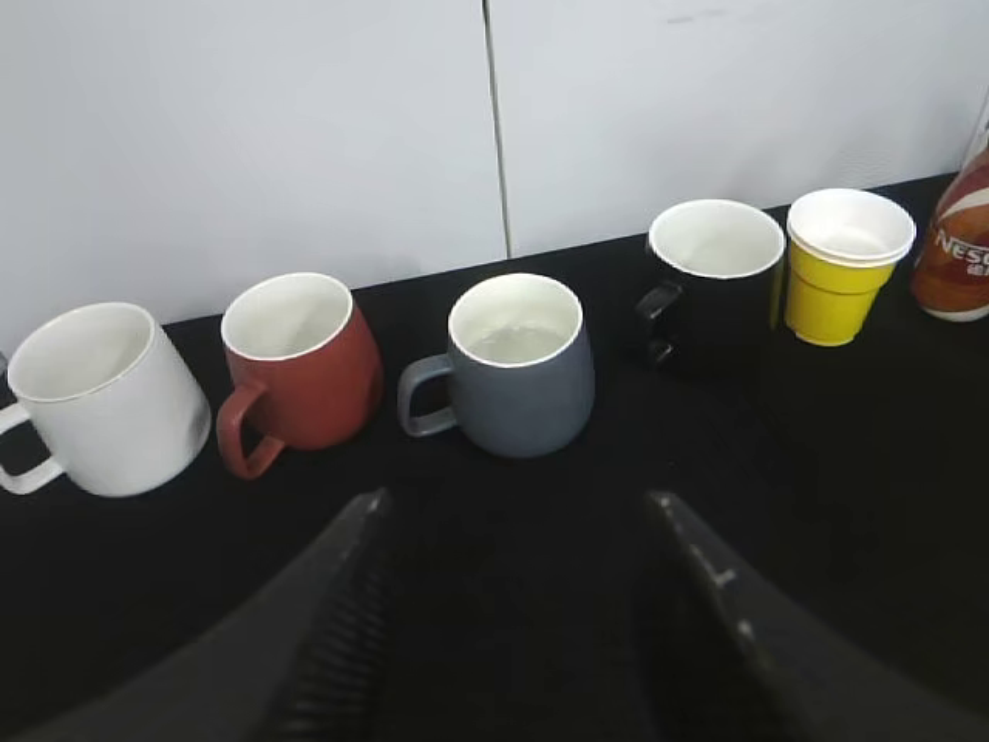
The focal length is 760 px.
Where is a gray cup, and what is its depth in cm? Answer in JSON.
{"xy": [518, 379], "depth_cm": 41.8}
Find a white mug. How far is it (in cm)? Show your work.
Location: (101, 394)
Edges: (106, 303), (106, 496)
Span in the image = 496 - 303 = 193 px
Actual span ≈ 11.9 cm
Depth = focal length * actual span / span in the image = 760 * 11.9 / 193 = 46.9 cm
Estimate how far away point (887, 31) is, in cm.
56.1
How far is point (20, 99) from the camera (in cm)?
47.6
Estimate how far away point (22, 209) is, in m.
0.521
